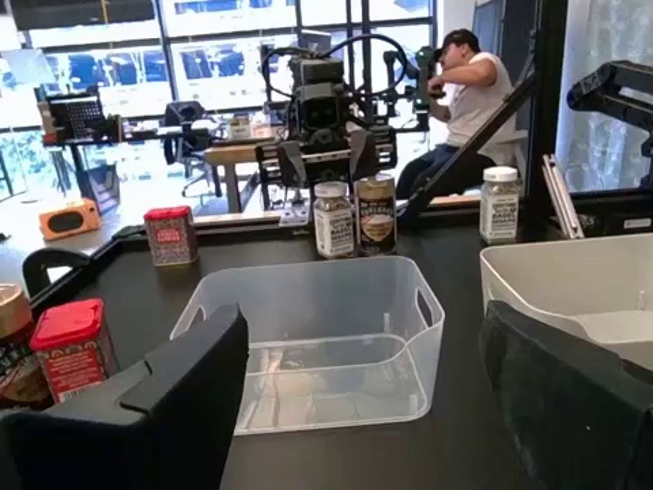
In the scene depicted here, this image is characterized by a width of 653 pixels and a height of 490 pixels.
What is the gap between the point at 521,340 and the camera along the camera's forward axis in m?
0.086

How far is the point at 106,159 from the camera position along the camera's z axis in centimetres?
317.4

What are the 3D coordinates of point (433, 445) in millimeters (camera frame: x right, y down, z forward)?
(77, 146, 317)

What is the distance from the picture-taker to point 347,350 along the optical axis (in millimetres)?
435

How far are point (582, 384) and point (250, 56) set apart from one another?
12.139 ft

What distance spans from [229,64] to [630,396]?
372.1 cm

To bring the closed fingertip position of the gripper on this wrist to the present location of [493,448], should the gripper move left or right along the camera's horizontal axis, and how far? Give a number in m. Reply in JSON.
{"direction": "right", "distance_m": 0.109}

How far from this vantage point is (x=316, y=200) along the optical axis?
629mm

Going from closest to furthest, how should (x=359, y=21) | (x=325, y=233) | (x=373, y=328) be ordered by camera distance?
1. (x=373, y=328)
2. (x=325, y=233)
3. (x=359, y=21)

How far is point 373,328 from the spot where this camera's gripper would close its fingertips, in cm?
34.5

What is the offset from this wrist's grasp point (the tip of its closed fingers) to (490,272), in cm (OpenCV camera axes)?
(13.7, 0.4, 28.5)

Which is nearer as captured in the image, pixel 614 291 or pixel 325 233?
pixel 614 291

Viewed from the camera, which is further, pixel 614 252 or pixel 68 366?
pixel 614 252

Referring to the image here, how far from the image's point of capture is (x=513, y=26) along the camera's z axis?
249.9 centimetres

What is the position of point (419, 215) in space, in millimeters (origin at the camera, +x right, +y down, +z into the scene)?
(168, -52, 799)

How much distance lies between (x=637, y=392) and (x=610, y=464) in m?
0.012

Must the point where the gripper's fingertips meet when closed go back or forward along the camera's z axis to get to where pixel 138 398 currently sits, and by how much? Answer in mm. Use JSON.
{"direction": "back", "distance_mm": 48}

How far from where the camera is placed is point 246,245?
0.735 m

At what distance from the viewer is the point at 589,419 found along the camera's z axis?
0.068 m

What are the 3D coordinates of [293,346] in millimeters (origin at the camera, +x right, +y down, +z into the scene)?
(-33, 101, 438)

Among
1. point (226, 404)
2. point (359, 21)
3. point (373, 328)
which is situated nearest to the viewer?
point (226, 404)

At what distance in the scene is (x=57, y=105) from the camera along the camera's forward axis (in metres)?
2.647

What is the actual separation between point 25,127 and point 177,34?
4.447ft

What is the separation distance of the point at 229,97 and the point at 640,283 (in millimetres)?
3428

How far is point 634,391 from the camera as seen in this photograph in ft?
0.207

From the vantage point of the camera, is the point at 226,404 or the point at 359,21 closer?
the point at 226,404

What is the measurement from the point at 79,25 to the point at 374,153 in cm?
363.3
